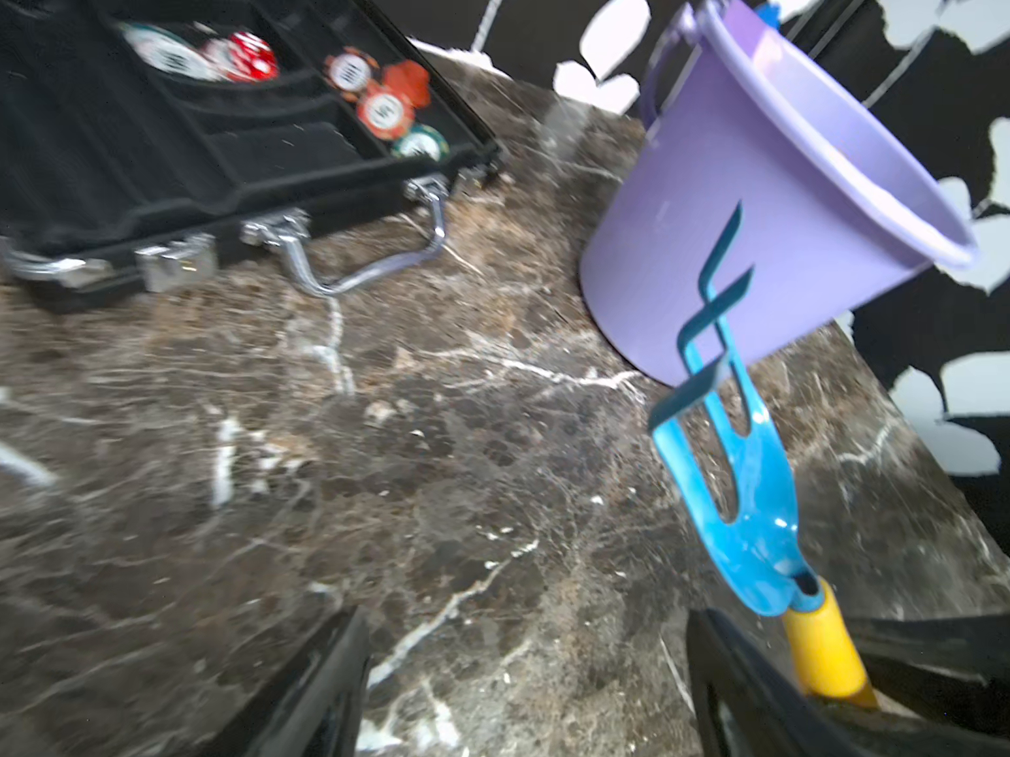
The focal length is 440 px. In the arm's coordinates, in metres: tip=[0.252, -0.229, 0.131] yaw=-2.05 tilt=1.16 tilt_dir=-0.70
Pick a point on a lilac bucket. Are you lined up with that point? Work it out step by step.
Lilac bucket: pixel (760, 137)
Spot straight below the gripper: (398, 678)
Error right in the image ≈ 0.102 m
Error up in the image ≈ 0.197 m
Image right, in the arm's axes = (cos(yaw), sin(yaw)) = (cos(-2.05), sin(-2.05)) = (-0.461, -0.887)
Image up, in the arm's axes = (-sin(yaw), cos(yaw)) = (0.887, -0.461)
Move = error right · image right + error up · image up = 0.102 · (-0.461, -0.887) + 0.197 · (0.887, -0.461) = (0.128, -0.181) m
Target = tip + move = (0.252, -0.229) + (0.128, -0.181) = (0.380, -0.410) m
Distance to move = √(0.128² + (-0.181)²) = 0.222 m
Lined up (within 0.02 m)? 0.222 ≥ 0.02, so no
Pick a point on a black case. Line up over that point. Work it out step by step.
Black case: pixel (102, 159)
Spot straight below the gripper: (398, 678)
Error right in the image ≈ -0.181 m
Error up in the image ≈ 0.191 m
Image right, in the arm's axes = (cos(yaw), sin(yaw)) = (cos(-2.05), sin(-2.05)) = (-0.461, -0.887)
Image up, in the arm's axes = (-sin(yaw), cos(yaw)) = (0.887, -0.461)
Move = error right · image right + error up · image up = -0.181 · (-0.461, -0.887) + 0.191 · (0.887, -0.461) = (0.253, 0.072) m
Target = tip + move = (0.252, -0.229) + (0.253, 0.072) = (0.505, -0.157) m
Distance to move = √(0.253² + 0.072²) = 0.263 m
Already lined up (within 0.02 m)? 0.263 ≥ 0.02, so no
